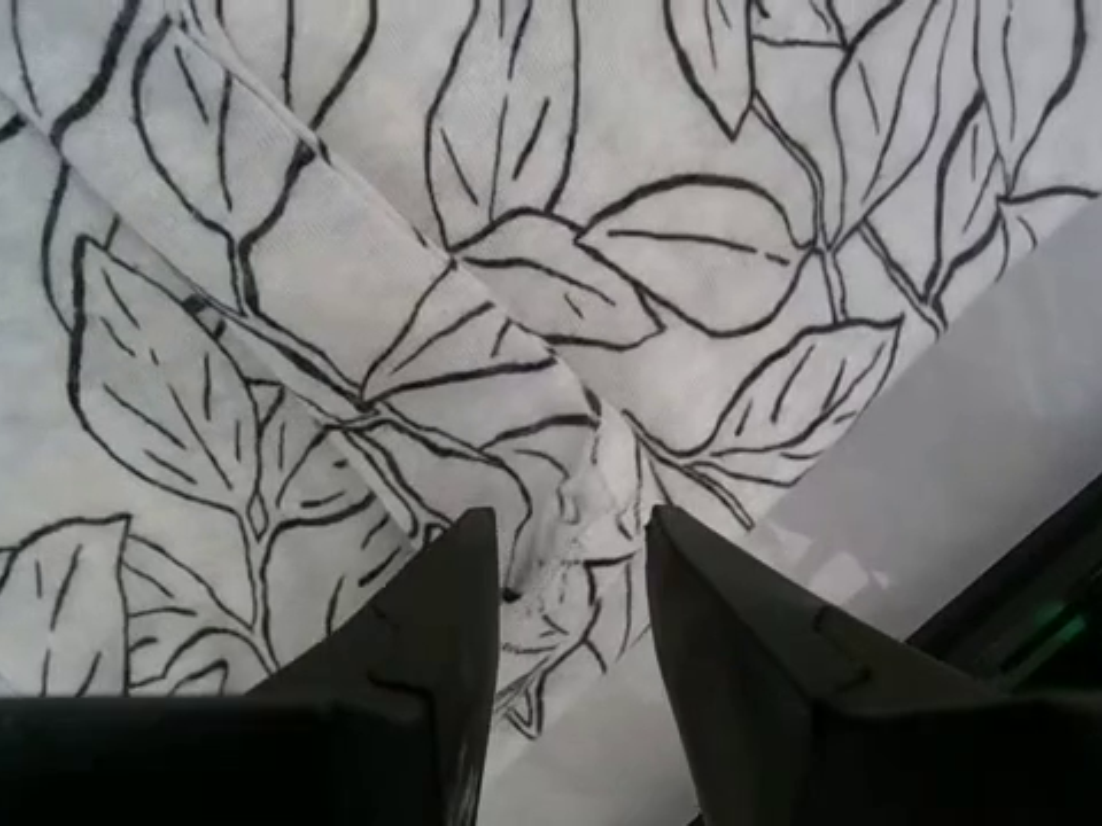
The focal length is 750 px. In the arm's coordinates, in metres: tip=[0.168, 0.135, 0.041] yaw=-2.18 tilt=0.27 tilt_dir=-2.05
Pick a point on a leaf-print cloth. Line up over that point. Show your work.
Leaf-print cloth: at (258, 278)
Going straight down, the gripper lands at: (516, 472)
Gap right in the image ≈ -0.042 m
Gap up in the image ≈ 0.035 m
Image right, in the arm's axes = (cos(yaw), sin(yaw)) = (cos(-2.18), sin(-2.18)) = (-0.572, -0.820)
Image up, in the arm's axes = (-sin(yaw), cos(yaw)) = (0.820, -0.572)
Move = gap right * image right + gap up * image up = -0.042 * (-0.572, -0.820) + 0.035 * (0.820, -0.572) = (0.053, 0.014) m
Goal = tip + move = (0.168, 0.135) + (0.053, 0.014) = (0.221, 0.149) m
Distance to move = sqrt(0.053^2 + 0.014^2) = 0.055 m
Lined up before moving (within 0.02 m)? 0.055 >= 0.02, so no
